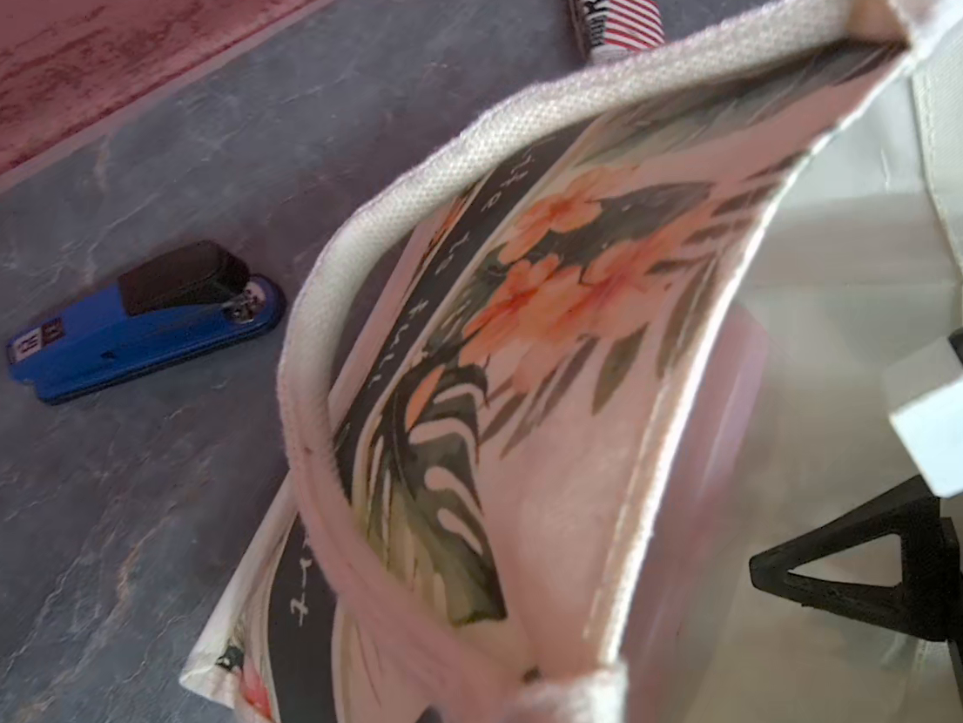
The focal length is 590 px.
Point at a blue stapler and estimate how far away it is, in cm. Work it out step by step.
Location: (187, 303)
Edge pixels: (126, 273), (158, 368)
Span in the image = sqrt((158 - 126)^2 + (368 - 273)^2) = 100 px
Real span ≈ 6.0 cm
Distance = focal length * real span / span in the image = 590 * 6.0 / 100 = 35.4 cm
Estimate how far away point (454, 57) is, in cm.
45.3
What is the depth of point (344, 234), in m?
0.16
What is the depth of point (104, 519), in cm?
36.1
